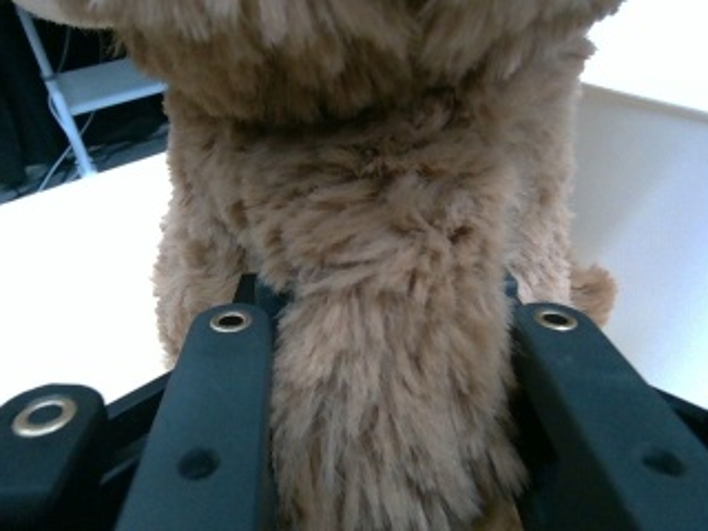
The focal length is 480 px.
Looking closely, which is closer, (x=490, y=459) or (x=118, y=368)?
(x=490, y=459)

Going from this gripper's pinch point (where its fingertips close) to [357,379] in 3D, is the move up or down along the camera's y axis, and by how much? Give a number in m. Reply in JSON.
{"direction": "down", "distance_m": 0.021}

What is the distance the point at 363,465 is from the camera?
68 mm

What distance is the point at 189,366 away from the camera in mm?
66

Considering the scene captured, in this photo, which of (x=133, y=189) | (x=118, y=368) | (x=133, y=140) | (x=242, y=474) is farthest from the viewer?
(x=133, y=140)

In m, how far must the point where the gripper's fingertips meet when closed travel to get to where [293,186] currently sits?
0.027

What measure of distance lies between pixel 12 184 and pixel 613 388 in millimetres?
2202

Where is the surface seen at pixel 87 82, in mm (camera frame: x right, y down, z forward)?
(-973, -666, 1707)

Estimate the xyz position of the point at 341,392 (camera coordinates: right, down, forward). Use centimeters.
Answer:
(-0.2, 1.9, 7.0)

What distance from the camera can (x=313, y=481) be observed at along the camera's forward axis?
0.221 ft

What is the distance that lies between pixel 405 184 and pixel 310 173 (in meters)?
0.017

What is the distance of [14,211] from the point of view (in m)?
0.389

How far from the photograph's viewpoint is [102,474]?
0.205 ft

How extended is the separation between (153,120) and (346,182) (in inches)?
90.09

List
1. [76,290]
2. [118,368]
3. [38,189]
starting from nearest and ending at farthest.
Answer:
[118,368] → [76,290] → [38,189]

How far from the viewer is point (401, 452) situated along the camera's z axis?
0.223 ft

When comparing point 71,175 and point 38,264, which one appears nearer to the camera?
point 38,264

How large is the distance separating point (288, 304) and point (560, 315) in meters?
0.045

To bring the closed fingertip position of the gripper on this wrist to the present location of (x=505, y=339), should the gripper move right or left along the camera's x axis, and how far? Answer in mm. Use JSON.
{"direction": "right", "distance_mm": 23}

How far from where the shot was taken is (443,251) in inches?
3.08

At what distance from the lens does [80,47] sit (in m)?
1.708

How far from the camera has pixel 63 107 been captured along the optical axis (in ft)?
5.424

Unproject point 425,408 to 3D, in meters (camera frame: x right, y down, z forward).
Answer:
(0.010, 0.021, 0.070)

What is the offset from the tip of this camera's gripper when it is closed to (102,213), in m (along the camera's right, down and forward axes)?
(-0.205, -0.038, 0.274)

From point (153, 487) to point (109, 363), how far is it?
0.785 feet
